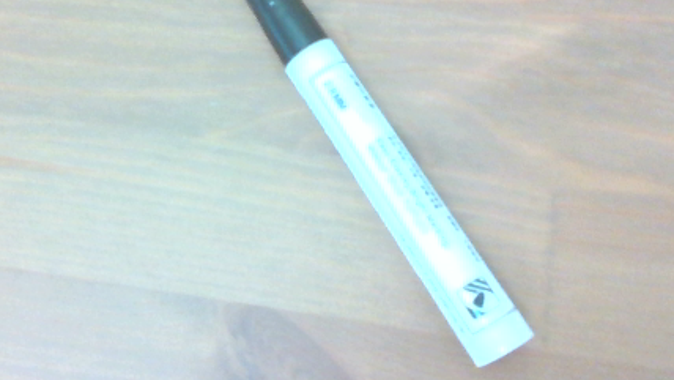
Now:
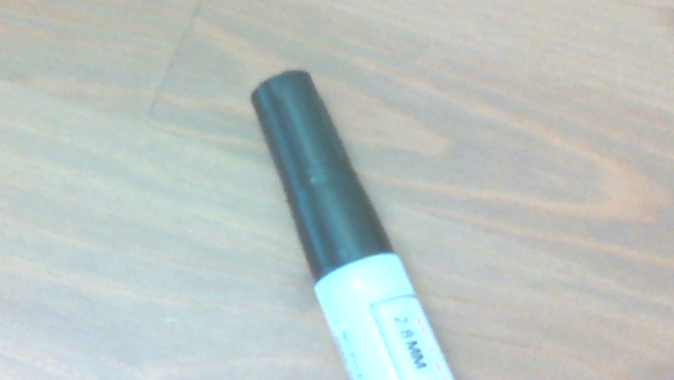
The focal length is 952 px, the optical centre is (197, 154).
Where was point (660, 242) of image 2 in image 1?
out of view
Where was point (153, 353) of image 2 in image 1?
[207, 126]
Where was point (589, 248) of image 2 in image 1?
[458, 1]
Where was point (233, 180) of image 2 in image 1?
[231, 8]
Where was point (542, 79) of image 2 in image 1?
out of view
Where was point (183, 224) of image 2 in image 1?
[206, 43]
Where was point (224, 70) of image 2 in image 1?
out of view
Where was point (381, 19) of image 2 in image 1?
out of view
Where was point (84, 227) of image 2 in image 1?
[143, 59]
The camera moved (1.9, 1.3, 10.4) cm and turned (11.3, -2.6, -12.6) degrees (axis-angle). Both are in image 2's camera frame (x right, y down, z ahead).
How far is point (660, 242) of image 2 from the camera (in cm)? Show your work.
Same point in image 1: out of view, so can't triangulate
Depth by eye ~ 17.5 cm
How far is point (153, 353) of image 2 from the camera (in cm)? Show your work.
Same point in image 1: (207, 126)
Lens distortion: small
Without the rotation = (207, 126) rotated by (-11.3, 2.6, 12.6) degrees = (236, 322)
Shift in x = 236 - 153 = 83 px
Pixels from centre = 236 - 197 = 39 px
Depth = (focal length * move right - pixels from centre * move ahead) / shift = (952 * 1.9 - 39 * 10.4) / 83 = (1808.8 - 405.6) / 83 = 1403.2 / 83 = 16.9 cm
